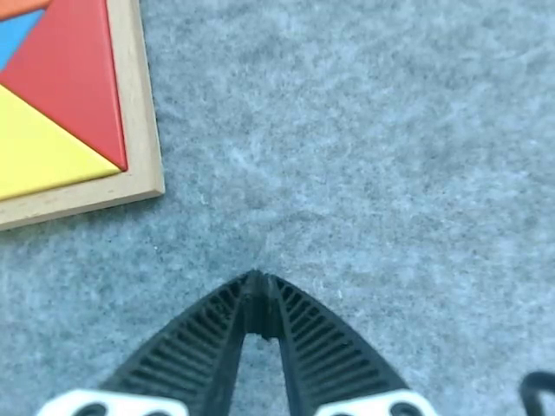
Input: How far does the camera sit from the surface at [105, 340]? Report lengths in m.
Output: Around 0.140 m
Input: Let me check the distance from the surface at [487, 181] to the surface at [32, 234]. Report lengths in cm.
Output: Around 16.6 cm
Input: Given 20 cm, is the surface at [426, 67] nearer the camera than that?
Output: Yes
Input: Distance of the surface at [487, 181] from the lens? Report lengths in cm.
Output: Around 13.1 cm
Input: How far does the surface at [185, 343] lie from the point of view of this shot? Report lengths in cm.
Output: Around 9.4 cm
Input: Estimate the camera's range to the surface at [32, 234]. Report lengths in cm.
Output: Around 15.0 cm
